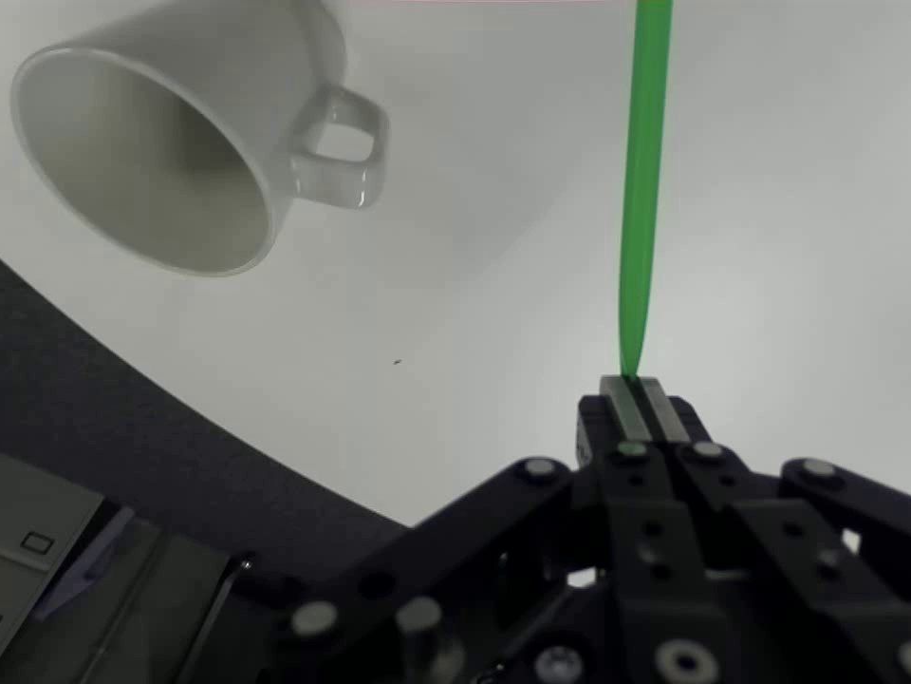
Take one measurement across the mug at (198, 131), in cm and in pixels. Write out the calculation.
True span: about 12.4 cm
Edge pixels: (64, 200), (345, 56)
Apparent span = sqrt((345 - 64)^2 + (200 - 56)^2) = 316 px
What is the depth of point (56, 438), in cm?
249.3
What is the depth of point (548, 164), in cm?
30.5
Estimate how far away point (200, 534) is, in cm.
296.0
